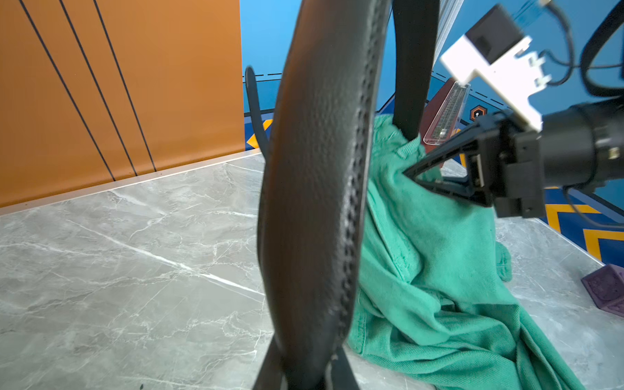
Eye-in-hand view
From where the picture was taken, point <519, 199> is about 0.186 meters away.
From where the picture was taken, point <164, 143> is about 0.469 meters away.
Point <92, 241> and point <519, 199> are 0.527 meters apart.
The camera sees point <93, 290> at a depth of 0.305 meters.
